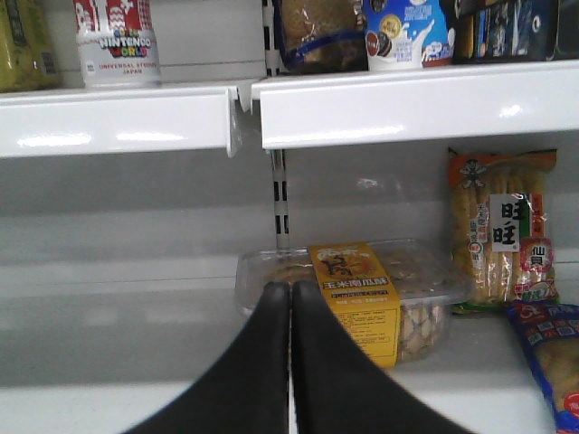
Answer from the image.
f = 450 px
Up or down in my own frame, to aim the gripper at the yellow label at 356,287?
down
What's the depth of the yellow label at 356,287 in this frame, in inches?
17.6
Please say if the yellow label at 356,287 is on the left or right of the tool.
right
